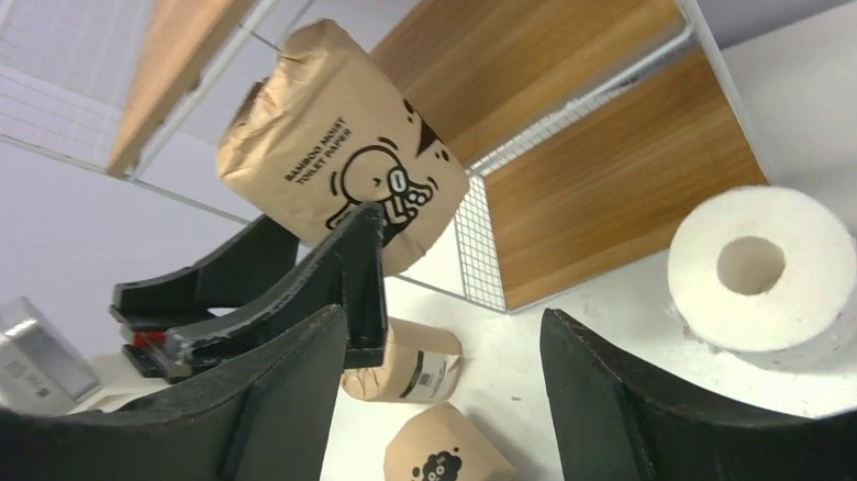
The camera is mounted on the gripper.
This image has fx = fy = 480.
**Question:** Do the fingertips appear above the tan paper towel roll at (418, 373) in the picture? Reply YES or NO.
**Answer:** YES.

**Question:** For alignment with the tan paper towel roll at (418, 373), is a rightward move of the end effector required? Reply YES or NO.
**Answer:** NO.

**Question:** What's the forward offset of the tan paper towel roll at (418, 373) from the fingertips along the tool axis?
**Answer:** About 16.8 centimetres.

